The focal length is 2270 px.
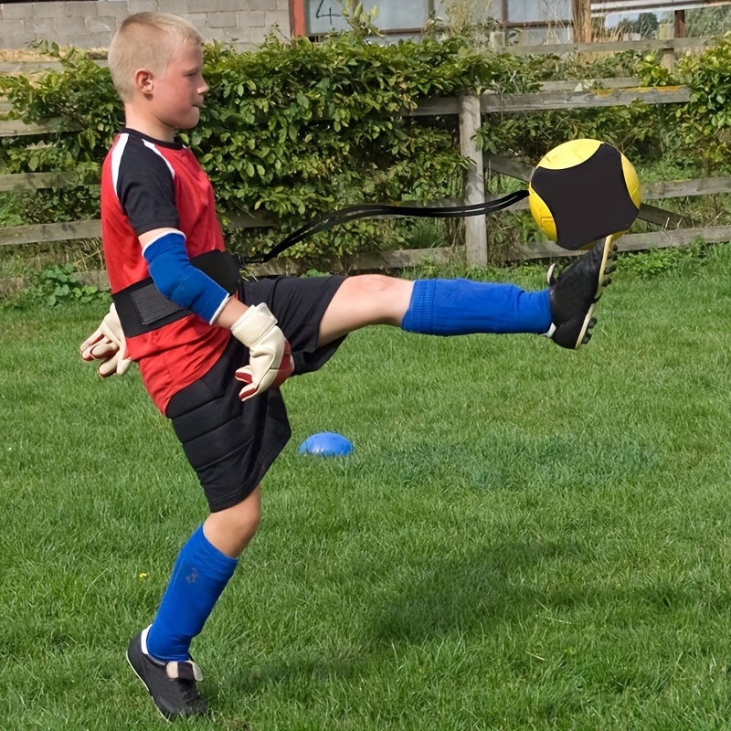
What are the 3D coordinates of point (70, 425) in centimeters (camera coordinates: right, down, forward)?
(-174, 35, 1337)

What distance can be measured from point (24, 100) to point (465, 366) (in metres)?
6.42

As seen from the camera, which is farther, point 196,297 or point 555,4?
point 555,4

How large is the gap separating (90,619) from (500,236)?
13.8 metres

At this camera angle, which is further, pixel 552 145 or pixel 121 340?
pixel 552 145

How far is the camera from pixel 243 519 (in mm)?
6430

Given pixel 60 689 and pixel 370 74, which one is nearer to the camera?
pixel 60 689

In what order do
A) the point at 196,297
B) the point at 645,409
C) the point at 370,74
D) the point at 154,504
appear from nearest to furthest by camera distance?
the point at 196,297 < the point at 154,504 < the point at 645,409 < the point at 370,74

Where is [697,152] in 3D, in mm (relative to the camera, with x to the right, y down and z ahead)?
(3323, -2134, 22687)

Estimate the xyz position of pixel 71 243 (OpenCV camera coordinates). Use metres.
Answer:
(-2.72, -1.13, 20.97)

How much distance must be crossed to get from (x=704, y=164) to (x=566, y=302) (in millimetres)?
16911

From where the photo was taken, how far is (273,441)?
6.52 metres

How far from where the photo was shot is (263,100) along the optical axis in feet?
65.9

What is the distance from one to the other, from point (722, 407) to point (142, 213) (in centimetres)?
748

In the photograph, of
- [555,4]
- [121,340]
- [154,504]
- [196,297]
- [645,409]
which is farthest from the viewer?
[555,4]

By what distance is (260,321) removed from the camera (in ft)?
18.5

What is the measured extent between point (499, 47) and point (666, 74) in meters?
5.52

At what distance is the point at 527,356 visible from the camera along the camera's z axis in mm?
15555

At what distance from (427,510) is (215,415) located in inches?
158

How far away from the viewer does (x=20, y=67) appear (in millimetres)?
23578

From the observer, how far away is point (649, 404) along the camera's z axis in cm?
1308

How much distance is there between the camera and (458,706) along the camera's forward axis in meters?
6.76

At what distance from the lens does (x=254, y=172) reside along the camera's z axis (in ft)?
66.3
